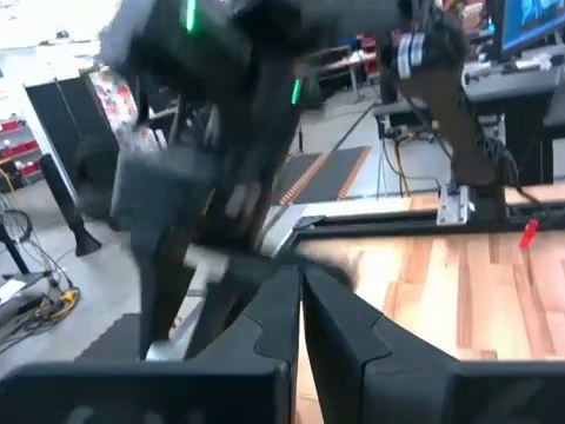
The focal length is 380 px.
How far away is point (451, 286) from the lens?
0.57m

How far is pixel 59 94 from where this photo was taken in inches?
147.28

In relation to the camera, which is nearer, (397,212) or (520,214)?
(520,214)

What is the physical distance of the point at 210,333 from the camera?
8.62 inches

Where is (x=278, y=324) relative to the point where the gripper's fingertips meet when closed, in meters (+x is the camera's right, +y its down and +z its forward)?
(-0.006, 0.001, -0.040)

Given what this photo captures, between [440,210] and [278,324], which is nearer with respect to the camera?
[278,324]

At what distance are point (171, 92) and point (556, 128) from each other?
97.9 centimetres

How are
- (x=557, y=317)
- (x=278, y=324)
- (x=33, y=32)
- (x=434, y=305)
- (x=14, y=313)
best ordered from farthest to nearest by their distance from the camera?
(x=33, y=32)
(x=14, y=313)
(x=434, y=305)
(x=557, y=317)
(x=278, y=324)

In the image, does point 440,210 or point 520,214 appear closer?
point 520,214

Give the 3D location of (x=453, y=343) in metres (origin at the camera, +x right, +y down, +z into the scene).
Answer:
(0.208, 0.160, 0.470)

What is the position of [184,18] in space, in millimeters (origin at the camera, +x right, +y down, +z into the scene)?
(-50, -97, 190)

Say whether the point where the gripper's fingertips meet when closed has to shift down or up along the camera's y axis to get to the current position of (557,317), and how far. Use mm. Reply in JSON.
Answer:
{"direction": "down", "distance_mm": 106}

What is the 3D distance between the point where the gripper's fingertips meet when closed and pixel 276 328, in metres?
0.04

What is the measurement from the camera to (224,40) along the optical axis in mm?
211

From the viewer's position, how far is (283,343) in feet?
0.21

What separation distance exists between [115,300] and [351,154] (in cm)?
265.0

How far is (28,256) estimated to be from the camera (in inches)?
127.48

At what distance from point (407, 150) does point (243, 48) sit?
4.103 feet

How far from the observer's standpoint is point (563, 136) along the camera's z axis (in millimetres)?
900

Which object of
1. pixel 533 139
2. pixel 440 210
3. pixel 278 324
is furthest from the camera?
pixel 533 139

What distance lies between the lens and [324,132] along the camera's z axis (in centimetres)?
503.5

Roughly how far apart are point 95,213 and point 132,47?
110 millimetres

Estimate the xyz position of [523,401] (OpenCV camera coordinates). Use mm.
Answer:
(23, 18, 37)

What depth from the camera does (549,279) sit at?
0.53 m

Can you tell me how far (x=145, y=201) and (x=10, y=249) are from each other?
3.45 metres

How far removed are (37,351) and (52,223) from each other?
227.2cm

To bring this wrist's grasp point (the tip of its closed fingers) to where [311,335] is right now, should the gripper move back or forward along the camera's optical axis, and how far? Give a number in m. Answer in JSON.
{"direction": "back", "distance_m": 0.020}
